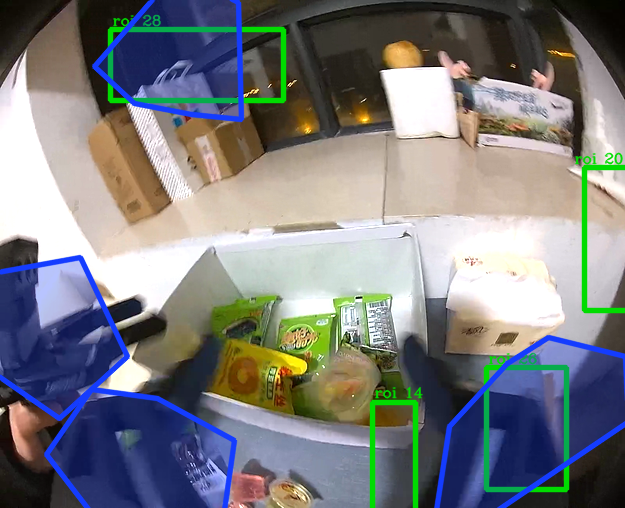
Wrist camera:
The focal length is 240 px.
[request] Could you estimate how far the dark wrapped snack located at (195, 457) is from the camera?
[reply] about 198mm
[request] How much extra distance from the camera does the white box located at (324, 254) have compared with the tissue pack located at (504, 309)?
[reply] about 132mm
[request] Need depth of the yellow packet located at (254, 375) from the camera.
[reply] about 247mm
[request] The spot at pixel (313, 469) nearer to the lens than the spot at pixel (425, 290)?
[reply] yes
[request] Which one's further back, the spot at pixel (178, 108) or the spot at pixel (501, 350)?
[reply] the spot at pixel (178, 108)
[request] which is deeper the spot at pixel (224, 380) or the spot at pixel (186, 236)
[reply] the spot at pixel (186, 236)
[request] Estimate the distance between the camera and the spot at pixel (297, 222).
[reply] about 297mm
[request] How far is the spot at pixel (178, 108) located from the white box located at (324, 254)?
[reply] about 697mm
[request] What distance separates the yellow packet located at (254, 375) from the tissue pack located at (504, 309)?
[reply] about 267mm
